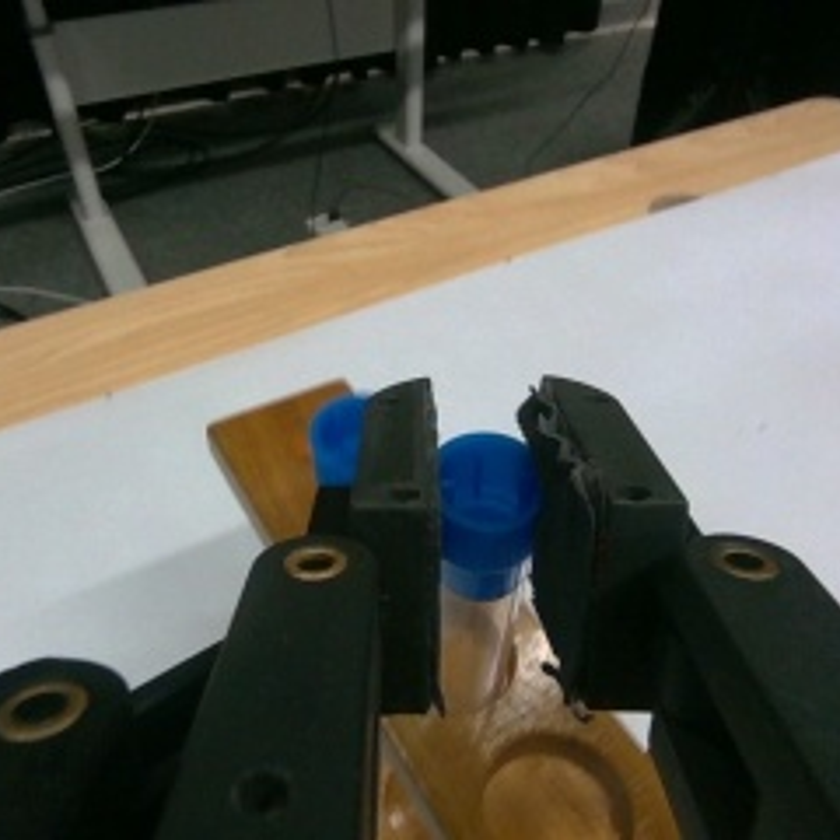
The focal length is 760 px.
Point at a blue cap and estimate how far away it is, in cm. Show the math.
Position in the image: (488, 470)
Edge pixels: (486, 434), (493, 595)
Size in pixels = √((493 - 486)² + (595 - 434)²) = 161 px
Physical size ≈ 2.0 cm
Depth = focal length × physical size / size in pixels = 760 × 2.0 / 161 = 9.4 cm
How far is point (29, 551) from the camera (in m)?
0.25
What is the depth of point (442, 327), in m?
0.34
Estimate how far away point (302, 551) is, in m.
0.07
